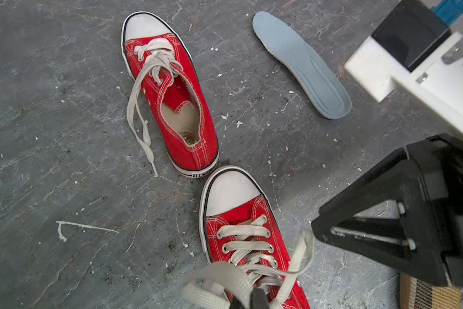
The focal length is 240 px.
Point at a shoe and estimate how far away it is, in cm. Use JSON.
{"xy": [189, 156], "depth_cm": 27.6}
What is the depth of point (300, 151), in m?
0.364
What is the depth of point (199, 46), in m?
0.405
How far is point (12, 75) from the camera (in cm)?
33.1
